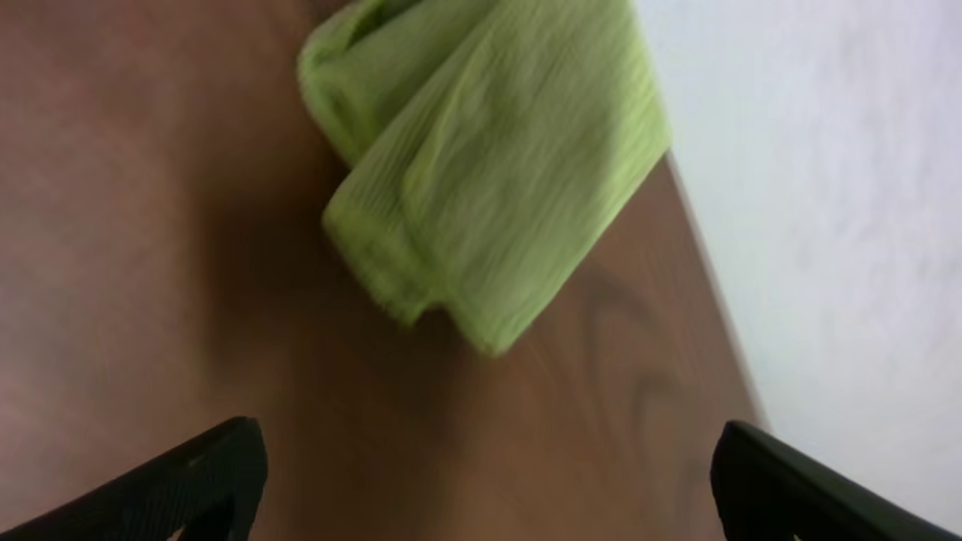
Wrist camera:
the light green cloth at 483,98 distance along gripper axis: 3.6 inches
